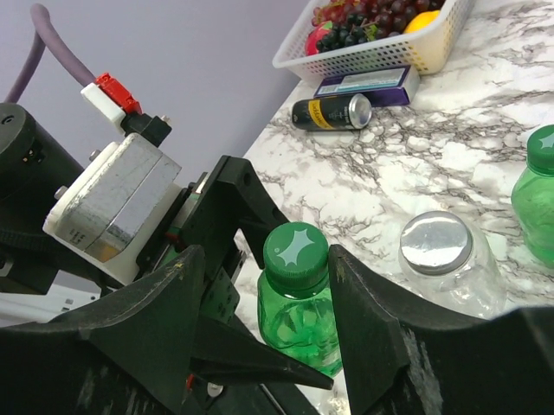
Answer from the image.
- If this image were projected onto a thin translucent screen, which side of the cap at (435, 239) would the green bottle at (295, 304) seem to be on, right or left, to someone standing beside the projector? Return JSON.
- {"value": "left"}
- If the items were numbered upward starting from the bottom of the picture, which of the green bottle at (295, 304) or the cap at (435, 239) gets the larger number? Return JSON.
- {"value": "the cap"}
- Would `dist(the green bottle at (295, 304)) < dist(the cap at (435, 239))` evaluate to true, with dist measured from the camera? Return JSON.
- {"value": "yes"}
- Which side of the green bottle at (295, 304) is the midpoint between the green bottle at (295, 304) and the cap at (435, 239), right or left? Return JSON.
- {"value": "right"}
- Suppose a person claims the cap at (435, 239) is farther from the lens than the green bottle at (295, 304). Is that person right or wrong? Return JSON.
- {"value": "right"}
